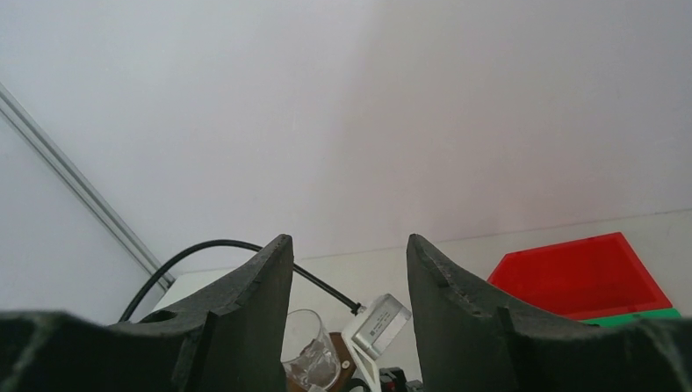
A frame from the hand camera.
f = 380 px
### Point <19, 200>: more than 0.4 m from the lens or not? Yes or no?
yes

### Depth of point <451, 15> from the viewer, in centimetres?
48.3 cm from the camera.

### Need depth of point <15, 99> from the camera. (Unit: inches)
30.8 in, roughly.

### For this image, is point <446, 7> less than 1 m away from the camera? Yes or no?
yes

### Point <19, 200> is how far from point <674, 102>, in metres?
About 1.141 m.

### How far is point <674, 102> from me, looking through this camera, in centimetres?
About 47.2 cm.

